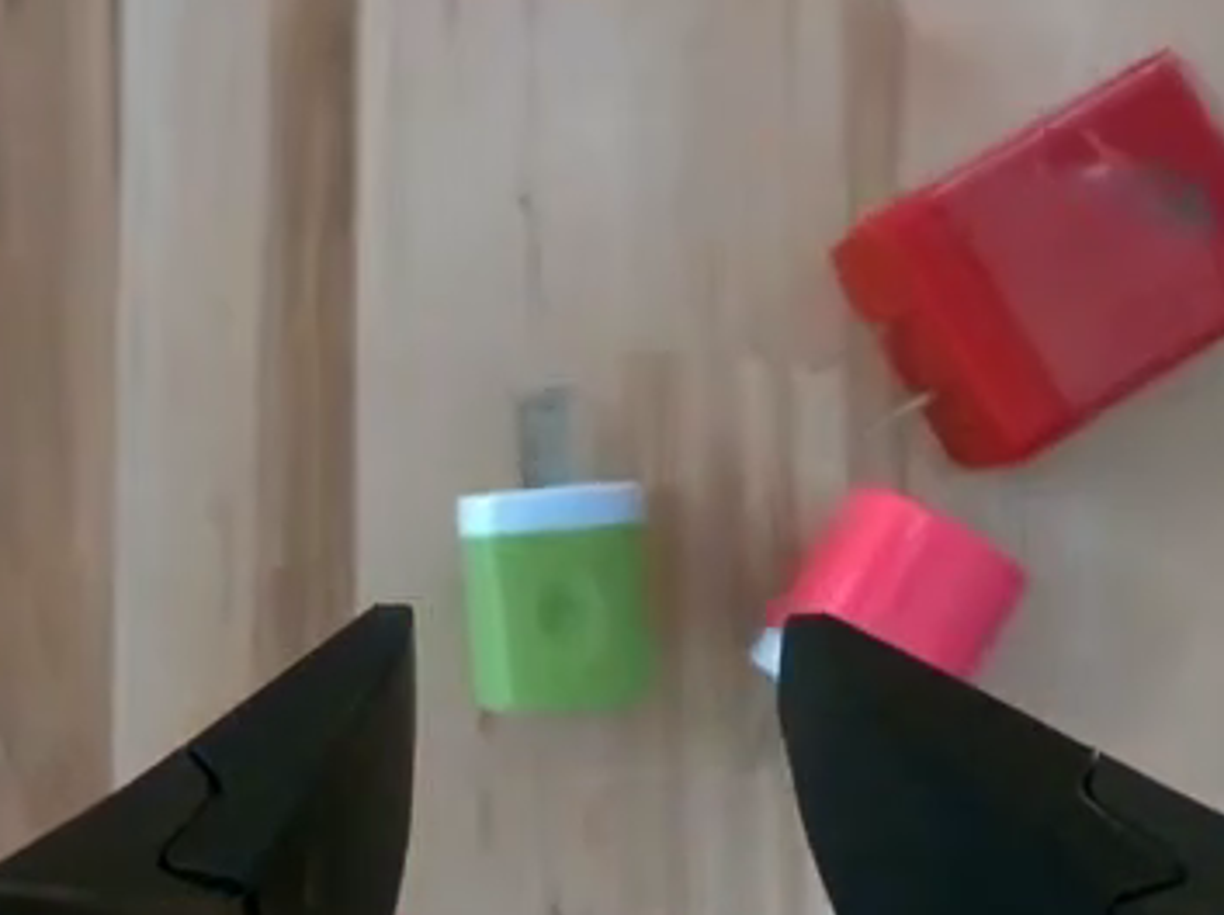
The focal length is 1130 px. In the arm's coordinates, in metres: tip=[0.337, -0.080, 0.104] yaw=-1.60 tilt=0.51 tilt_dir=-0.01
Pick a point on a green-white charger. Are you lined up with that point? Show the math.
Green-white charger: pixel (556, 587)
Going straight down, the gripper lands at: (567, 677)
Gap right in the image ≈ -0.001 m
Gap up in the image ≈ 0.014 m
Image right, in the arm's axes = (cos(yaw), sin(yaw)) = (cos(-1.60), sin(-1.60)) = (-0.029, -1.000)
Image up, in the arm's axes = (-sin(yaw), cos(yaw)) = (1.000, -0.029)
Move = gap right × image right + gap up × image up = -0.001 × (-0.029, -1.000) + 0.014 × (1.000, -0.029) = (0.014, 0.001) m
Goal = tip + move = (0.337, -0.080) + (0.014, 0.001) = (0.351, -0.079) m
Length of the move = √(0.014² + 0.001²) = 0.014 m
Lined up (within 0.02 m)? 0.014 < 0.02, so yes
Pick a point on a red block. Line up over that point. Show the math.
Red block: pixel (1069, 254)
Going straight down, the gripper lands at: (567, 677)
Gap right in the image ≈ 0.078 m
Gap up in the image ≈ 0.065 m
Image right, in the arm's axes = (cos(yaw), sin(yaw)) = (cos(-1.60), sin(-1.60)) = (-0.029, -1.000)
Image up, in the arm's axes = (-sin(yaw), cos(yaw)) = (1.000, -0.029)
Move = gap right × image right + gap up × image up = 0.078 × (-0.029, -1.000) + 0.065 × (1.000, -0.029) = (0.063, -0.080) m
Goal = tip + move = (0.337, -0.080) + (0.063, -0.080) = (0.400, -0.160) m
Length of the move = √(0.063² + (-0.080)²) = 0.102 m
Lined up already (within 0.02 m)? 0.102 ≥ 0.02, so no
